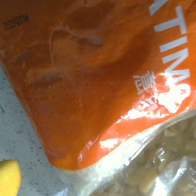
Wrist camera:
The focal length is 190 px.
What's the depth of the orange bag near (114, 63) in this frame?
9.7 cm
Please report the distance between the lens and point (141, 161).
14.2 cm
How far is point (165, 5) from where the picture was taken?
8.8 cm
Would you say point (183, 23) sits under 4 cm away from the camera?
No
